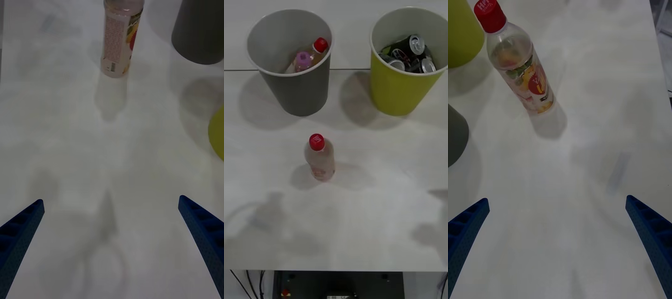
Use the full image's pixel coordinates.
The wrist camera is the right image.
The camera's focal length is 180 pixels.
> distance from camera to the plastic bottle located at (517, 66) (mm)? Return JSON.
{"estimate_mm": 261}
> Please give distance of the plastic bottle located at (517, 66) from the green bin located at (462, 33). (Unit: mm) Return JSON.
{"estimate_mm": 292}
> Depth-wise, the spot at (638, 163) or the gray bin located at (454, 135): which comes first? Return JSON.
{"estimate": "spot at (638, 163)"}
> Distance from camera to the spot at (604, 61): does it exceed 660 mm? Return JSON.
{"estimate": false}
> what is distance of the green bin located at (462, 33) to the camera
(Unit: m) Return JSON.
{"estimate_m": 0.434}
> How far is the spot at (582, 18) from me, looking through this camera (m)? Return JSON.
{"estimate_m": 0.447}
